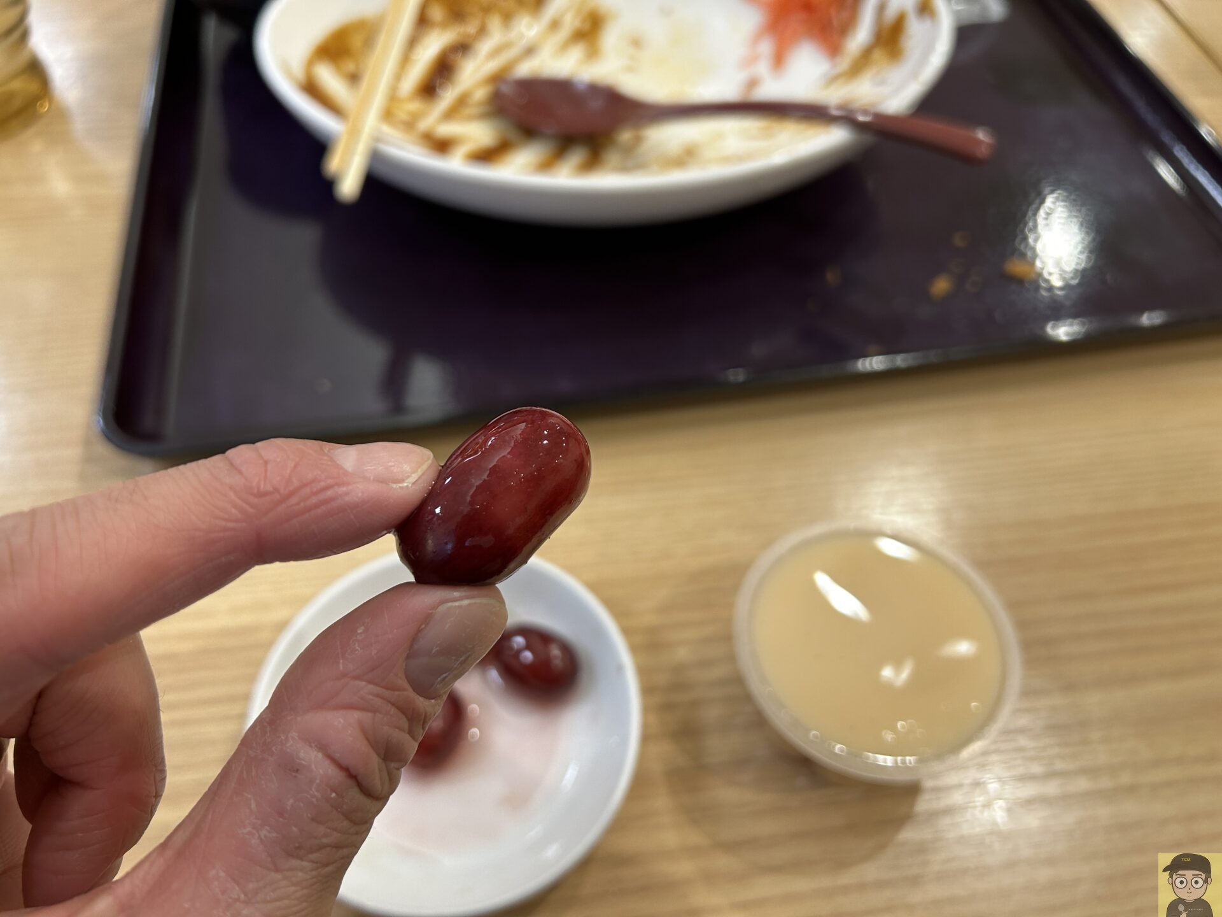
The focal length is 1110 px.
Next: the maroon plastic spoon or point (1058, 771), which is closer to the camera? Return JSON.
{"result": "point (1058, 771)"}
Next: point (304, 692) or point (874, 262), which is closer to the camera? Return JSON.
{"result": "point (304, 692)"}
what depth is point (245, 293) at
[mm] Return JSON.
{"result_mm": 335}
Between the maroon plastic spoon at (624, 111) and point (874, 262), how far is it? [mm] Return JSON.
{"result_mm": 96}
